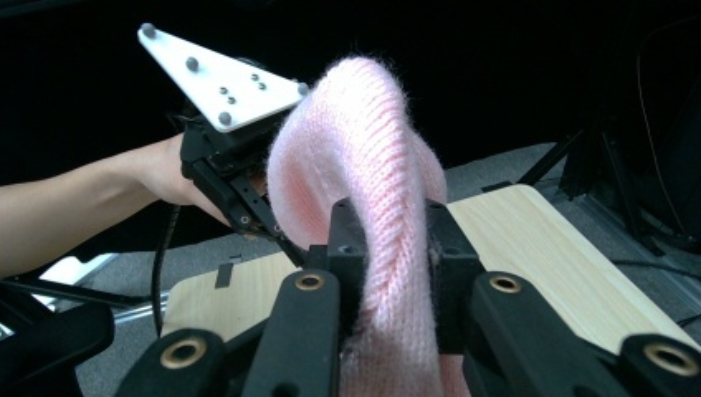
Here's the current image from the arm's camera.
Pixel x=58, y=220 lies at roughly 32.0 centimeters from the camera.
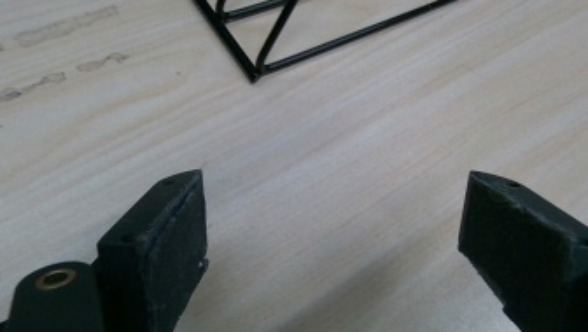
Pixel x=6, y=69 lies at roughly 14.4 centimeters from the camera.
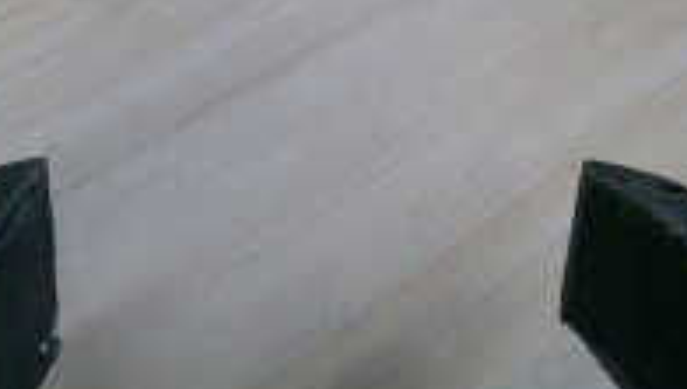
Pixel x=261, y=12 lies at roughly 15.6 centimeters from the camera.
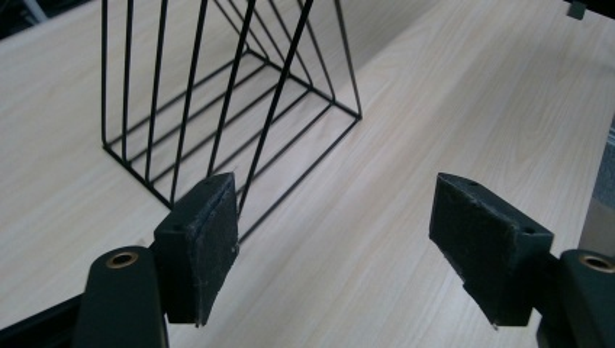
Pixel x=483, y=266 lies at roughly 7.5 centimeters from the camera.
